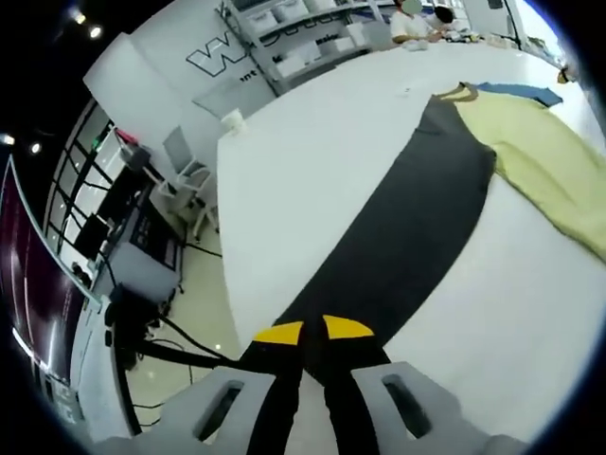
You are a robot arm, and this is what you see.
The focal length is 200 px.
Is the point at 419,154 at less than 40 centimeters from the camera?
Yes
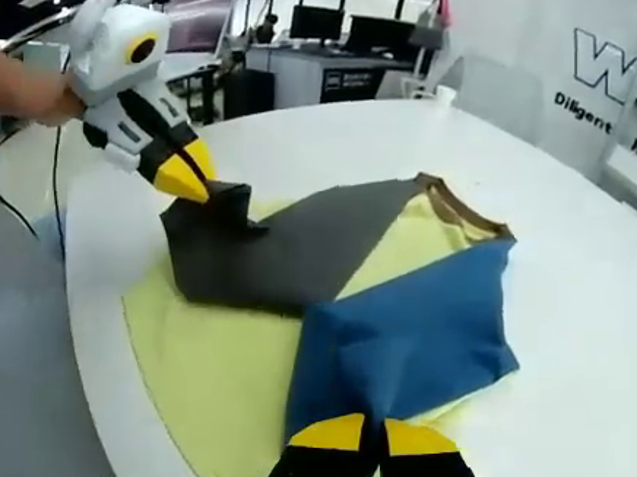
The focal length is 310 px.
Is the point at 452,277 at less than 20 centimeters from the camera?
No
